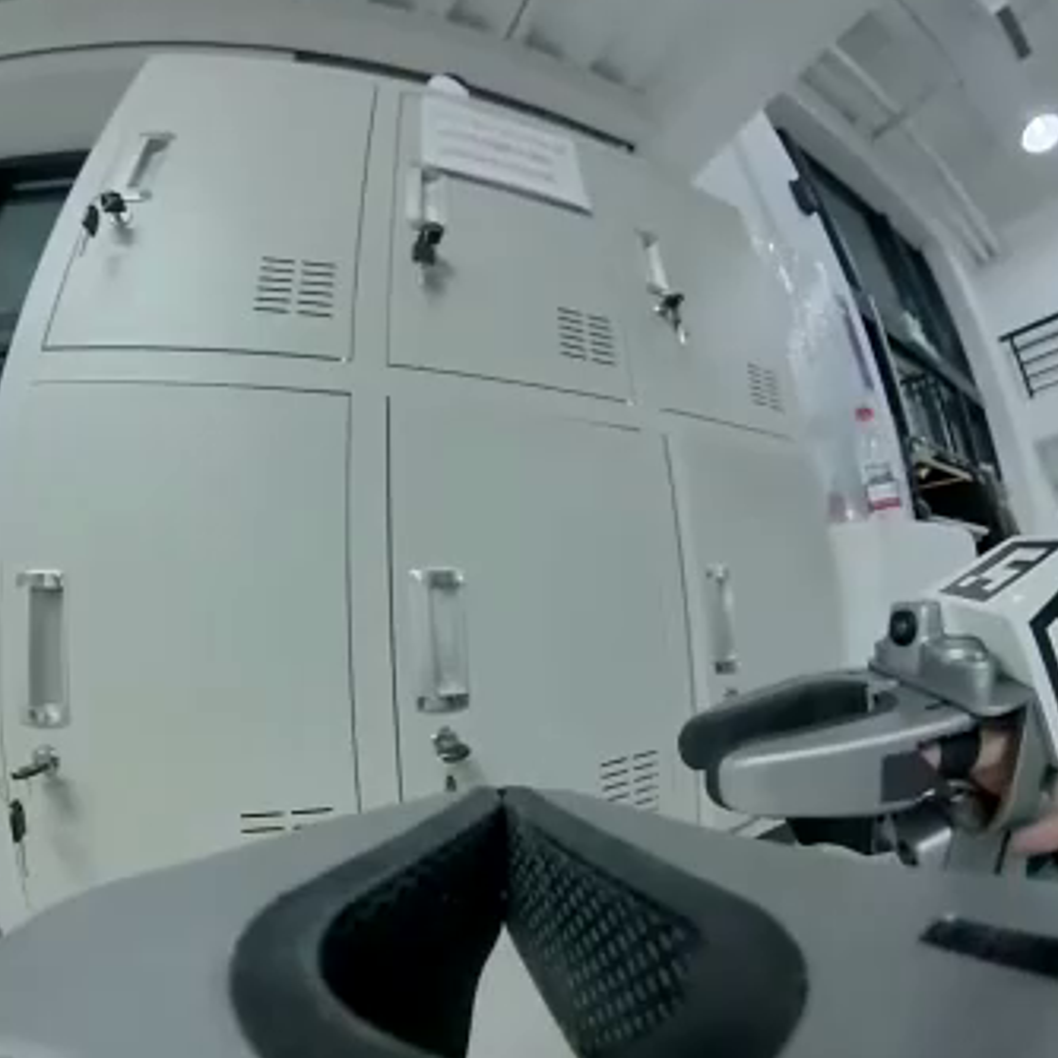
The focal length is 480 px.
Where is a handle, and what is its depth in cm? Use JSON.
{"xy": [441, 692], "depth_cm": 35.7}
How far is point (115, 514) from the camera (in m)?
0.291
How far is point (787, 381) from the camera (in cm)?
61.0
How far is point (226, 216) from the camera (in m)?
0.352
